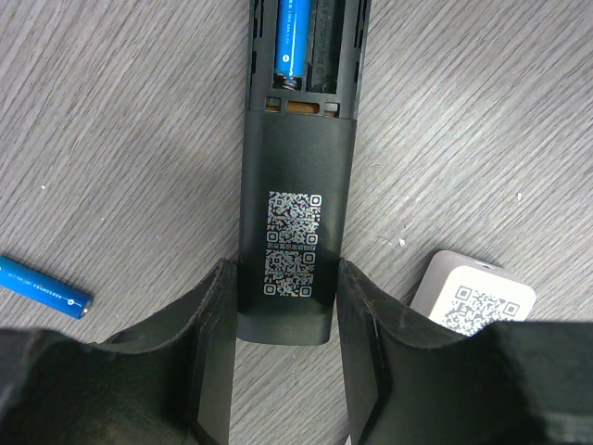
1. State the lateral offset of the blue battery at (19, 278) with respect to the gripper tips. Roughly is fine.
11 centimeters left
